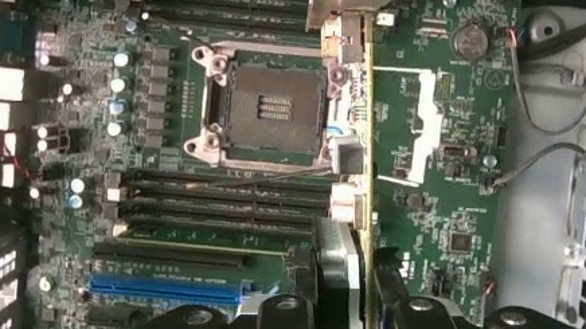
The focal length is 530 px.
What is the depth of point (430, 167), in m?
0.323
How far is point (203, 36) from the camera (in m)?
0.316
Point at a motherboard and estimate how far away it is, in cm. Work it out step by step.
Location: (200, 126)
Opposite edges: (25, 156), (505, 109)
Size in pixels = √((505 - 25)² + (156 - 109)²) = 482 px
Actual size ≈ 29.1 cm
Depth = focal length × actual size / size in pixels = 530 × 29.1 / 482 = 32.0 cm
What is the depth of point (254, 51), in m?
0.317
